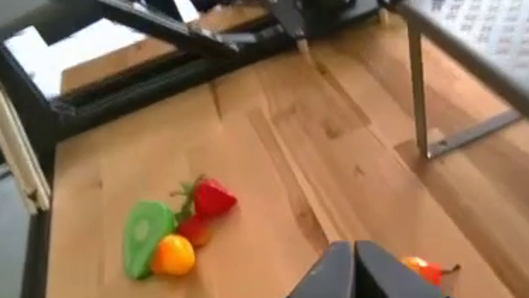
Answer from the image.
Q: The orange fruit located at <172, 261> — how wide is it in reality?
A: 0.030 m, roughly.
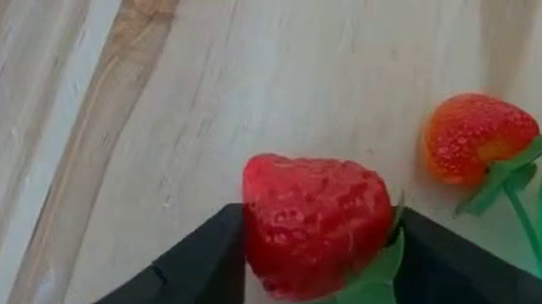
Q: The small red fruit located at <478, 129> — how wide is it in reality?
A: 0.026 m, roughly.
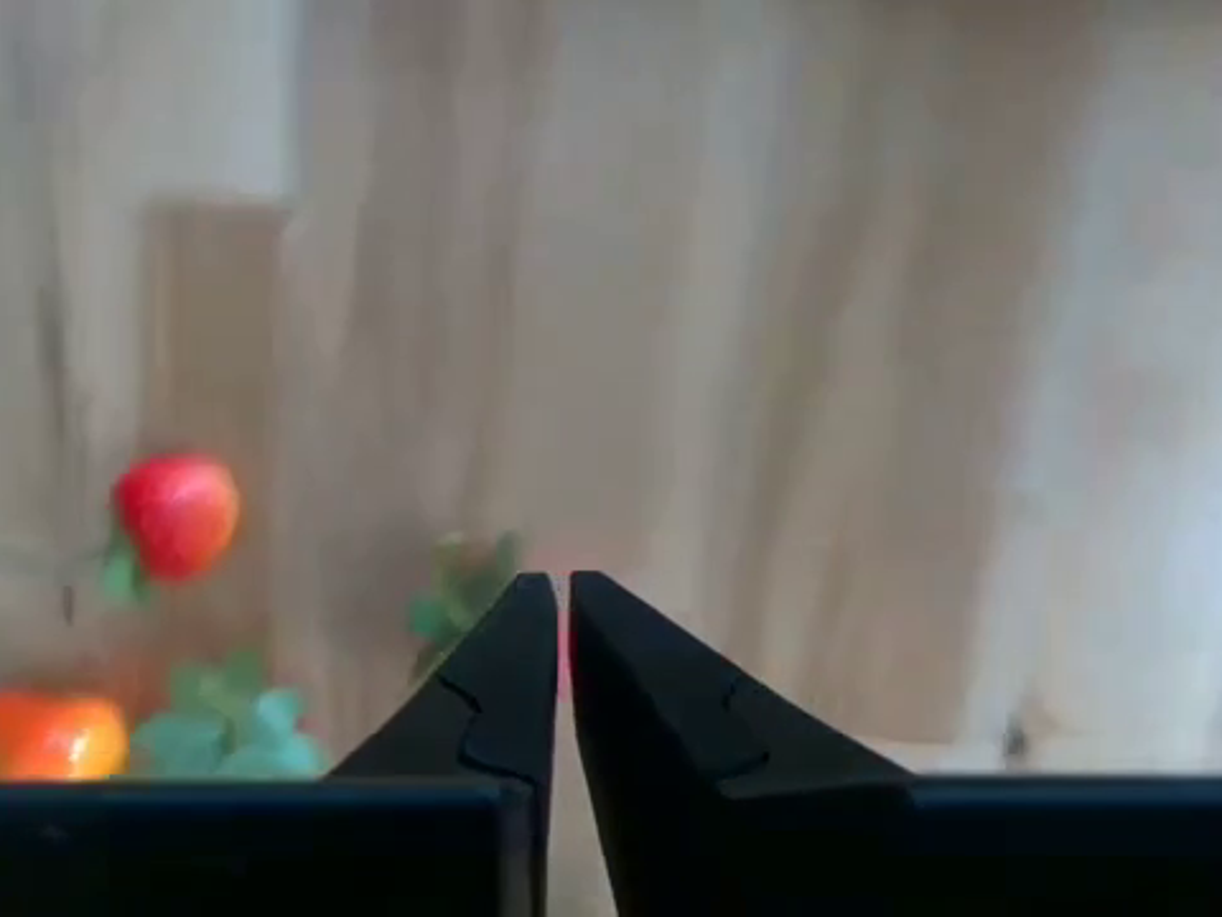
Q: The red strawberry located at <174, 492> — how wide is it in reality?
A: 0.025 m, roughly.
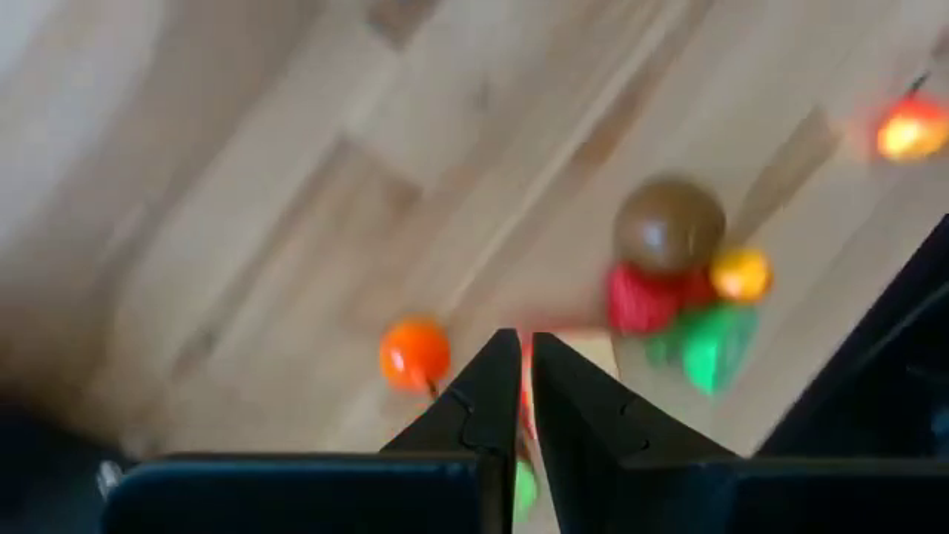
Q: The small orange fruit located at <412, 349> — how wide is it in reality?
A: 0.031 m, roughly.
